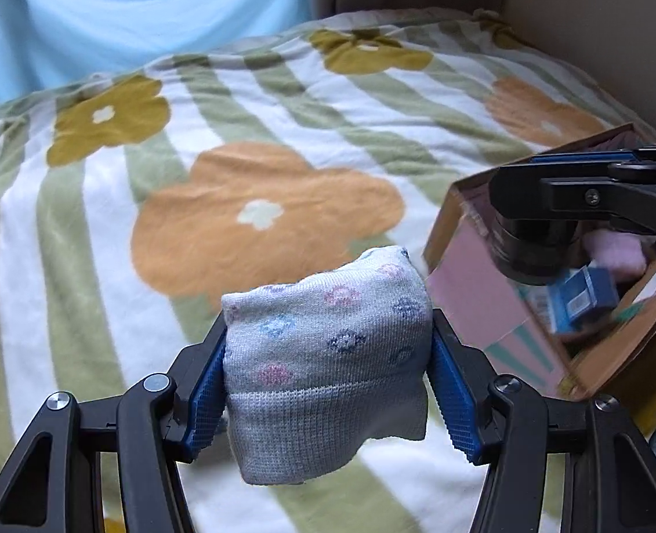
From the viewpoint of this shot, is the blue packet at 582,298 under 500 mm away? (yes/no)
yes

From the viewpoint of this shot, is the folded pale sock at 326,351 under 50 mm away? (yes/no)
no

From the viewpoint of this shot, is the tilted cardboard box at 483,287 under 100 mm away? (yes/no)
no

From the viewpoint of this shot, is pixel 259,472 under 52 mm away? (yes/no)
no

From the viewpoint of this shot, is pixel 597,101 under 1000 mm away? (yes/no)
yes

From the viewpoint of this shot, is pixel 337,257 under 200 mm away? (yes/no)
no

